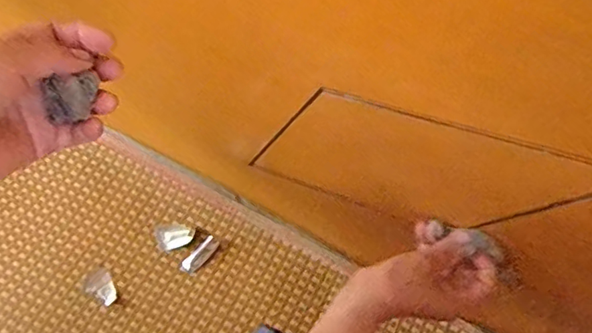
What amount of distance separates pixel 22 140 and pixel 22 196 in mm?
447

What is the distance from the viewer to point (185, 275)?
687mm

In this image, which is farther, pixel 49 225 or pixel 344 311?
pixel 49 225

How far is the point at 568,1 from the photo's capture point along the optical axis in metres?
0.247

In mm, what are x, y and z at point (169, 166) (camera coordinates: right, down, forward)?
(-173, 1, 737)

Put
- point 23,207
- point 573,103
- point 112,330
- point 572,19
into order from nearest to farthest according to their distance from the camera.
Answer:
point 572,19, point 573,103, point 112,330, point 23,207

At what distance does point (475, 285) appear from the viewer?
1.522 ft

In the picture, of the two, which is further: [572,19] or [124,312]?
[124,312]

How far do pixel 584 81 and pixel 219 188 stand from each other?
1.707 feet

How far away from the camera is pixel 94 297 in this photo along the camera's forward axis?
26.42 inches

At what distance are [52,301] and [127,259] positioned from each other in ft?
0.327

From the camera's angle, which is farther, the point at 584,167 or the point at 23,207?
the point at 23,207

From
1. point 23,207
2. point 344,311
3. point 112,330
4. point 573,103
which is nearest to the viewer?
point 573,103

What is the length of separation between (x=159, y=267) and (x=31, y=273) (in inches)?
6.18

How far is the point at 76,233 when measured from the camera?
2.322ft

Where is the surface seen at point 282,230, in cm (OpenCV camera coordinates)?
(-1.7, 8.5, 70.3)

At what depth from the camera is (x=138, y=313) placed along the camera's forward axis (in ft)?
2.184

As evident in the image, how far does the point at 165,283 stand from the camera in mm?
683

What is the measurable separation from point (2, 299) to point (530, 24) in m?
0.671

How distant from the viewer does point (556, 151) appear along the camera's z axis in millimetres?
339

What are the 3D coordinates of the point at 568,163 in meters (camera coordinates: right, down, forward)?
(0.180, -0.002, 0.342)

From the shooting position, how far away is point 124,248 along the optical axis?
0.701 metres

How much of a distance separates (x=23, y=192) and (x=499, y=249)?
615 mm
